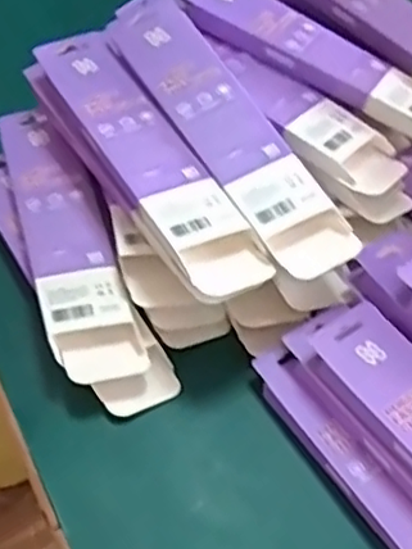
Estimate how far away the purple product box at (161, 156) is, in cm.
47.0
